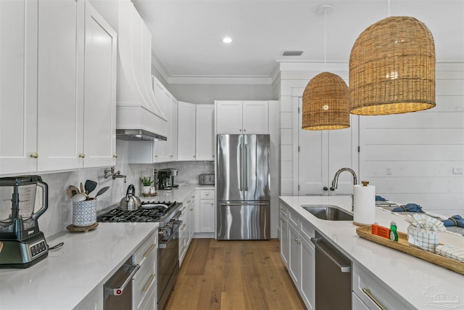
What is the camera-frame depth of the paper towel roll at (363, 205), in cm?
183.6
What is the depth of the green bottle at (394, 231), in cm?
145.4
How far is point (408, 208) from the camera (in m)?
2.41
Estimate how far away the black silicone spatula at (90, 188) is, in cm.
186.7
